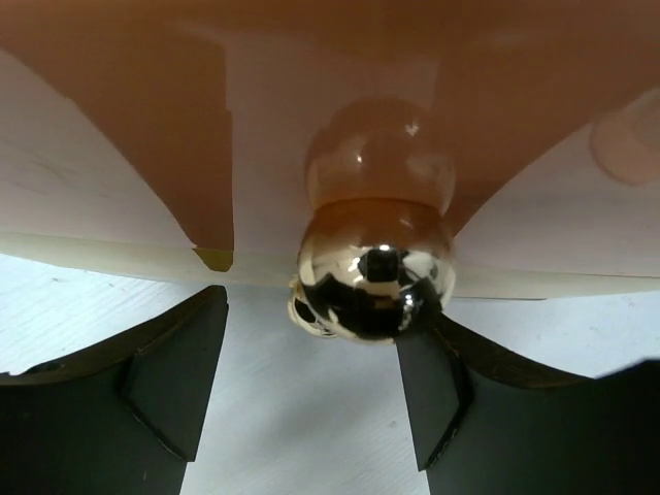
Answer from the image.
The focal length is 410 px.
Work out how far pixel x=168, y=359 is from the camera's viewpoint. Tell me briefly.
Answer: Depth: 97 mm.
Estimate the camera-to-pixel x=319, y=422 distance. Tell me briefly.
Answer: Estimated at 254 mm.
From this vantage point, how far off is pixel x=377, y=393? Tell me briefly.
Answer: Its depth is about 260 mm.
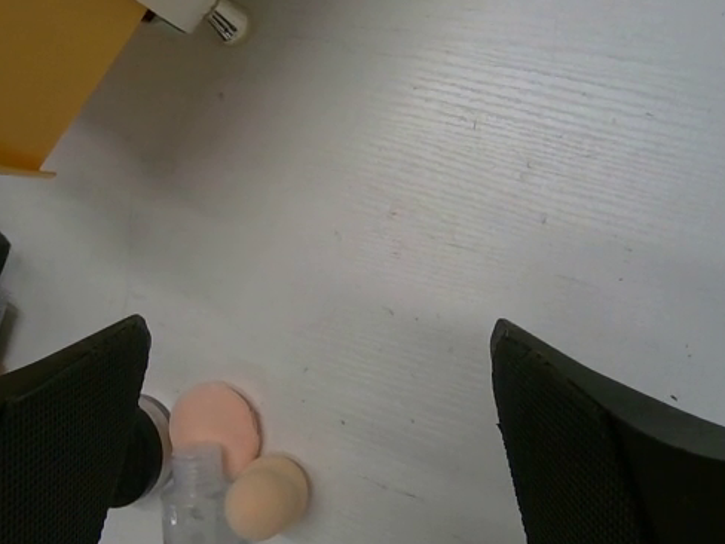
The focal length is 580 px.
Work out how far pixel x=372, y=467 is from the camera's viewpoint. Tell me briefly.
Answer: Depth: 316 mm.
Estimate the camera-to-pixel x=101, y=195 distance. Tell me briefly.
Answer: Estimated at 371 mm.
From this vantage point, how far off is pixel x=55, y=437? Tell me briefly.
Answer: Its depth is about 100 mm.
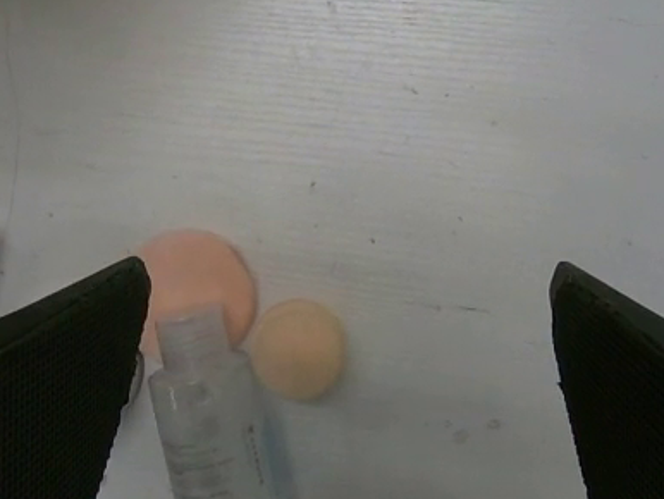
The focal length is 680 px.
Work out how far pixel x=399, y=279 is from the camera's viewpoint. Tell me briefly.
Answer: Depth: 294 mm.
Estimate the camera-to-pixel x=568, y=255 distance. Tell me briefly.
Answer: Estimated at 287 mm.
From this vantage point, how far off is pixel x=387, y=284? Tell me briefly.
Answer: Its depth is about 295 mm.
